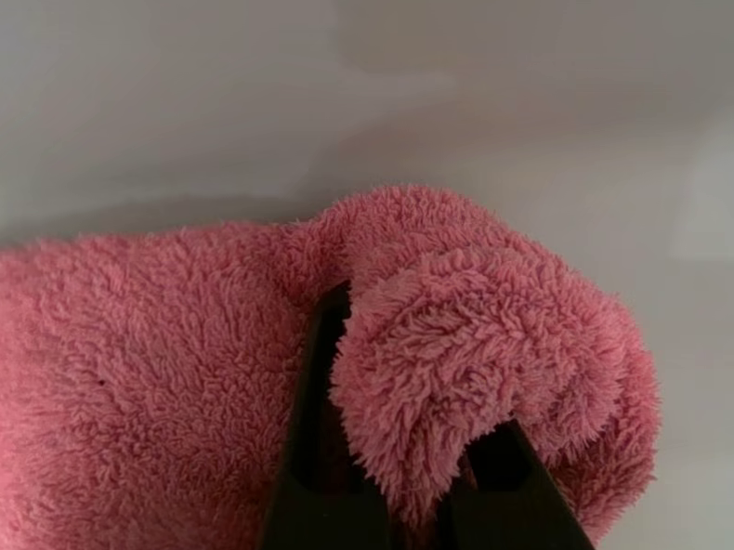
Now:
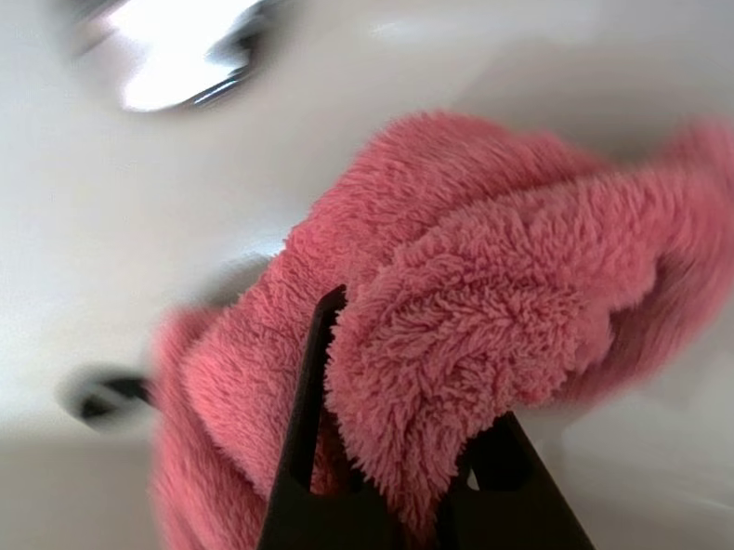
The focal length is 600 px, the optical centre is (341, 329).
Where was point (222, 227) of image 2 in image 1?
out of view
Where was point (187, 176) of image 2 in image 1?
out of view
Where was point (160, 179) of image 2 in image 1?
out of view
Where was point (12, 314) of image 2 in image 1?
out of view
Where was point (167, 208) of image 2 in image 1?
out of view
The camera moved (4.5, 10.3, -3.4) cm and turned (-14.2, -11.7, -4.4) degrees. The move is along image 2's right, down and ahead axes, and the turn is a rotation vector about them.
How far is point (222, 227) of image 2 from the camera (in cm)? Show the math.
In image 1: out of view, so can't triangulate
Estimated depth: about 21.5 cm
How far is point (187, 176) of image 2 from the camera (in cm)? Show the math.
In image 1: out of view, so can't triangulate
Estimated depth: about 21.2 cm
